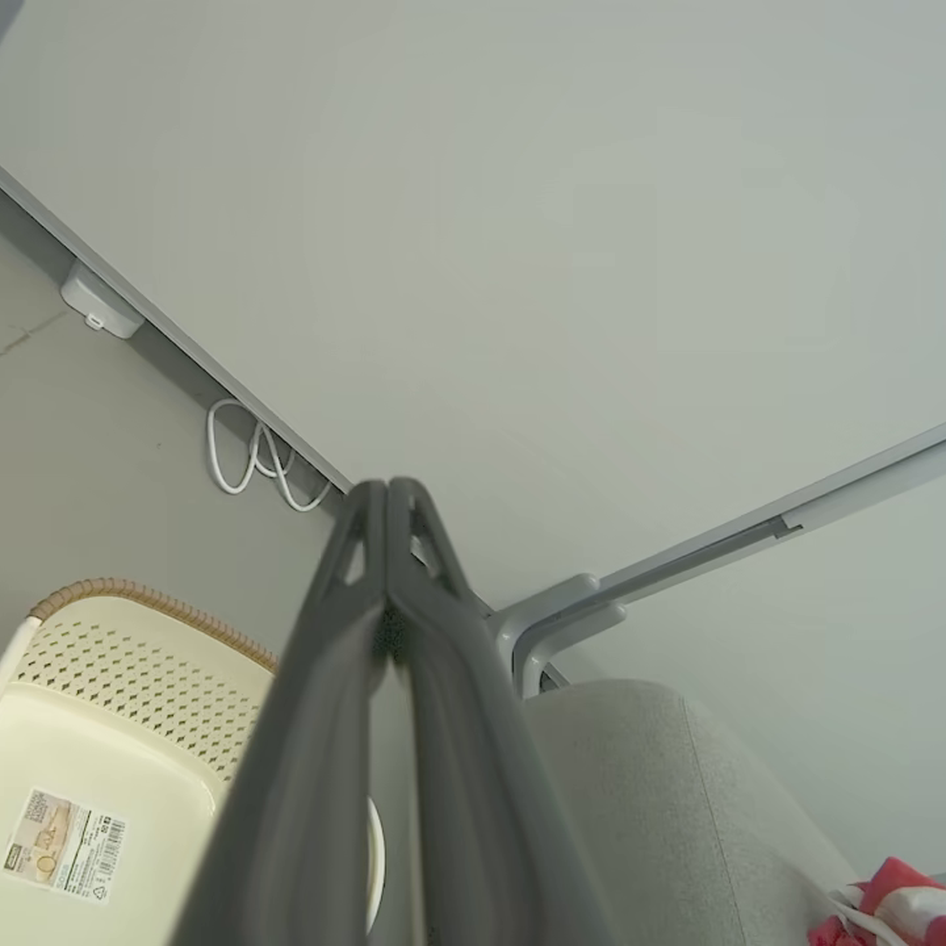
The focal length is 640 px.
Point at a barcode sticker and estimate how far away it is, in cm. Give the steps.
Pixel: (68, 836)
Endpoints: (14, 828), (117, 865)
Span in the image = √((117 − 14)² + (865 − 828)²) = 109 px
True span ≈ 7.9 cm
Depth = focal length × true span / span in the image = 640 × 7.9 / 109 = 46.4 cm
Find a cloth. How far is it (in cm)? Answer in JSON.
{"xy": [898, 911], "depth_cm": 47.0}
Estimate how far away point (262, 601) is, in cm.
73.9
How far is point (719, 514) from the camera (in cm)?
83.5
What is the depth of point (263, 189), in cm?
64.1
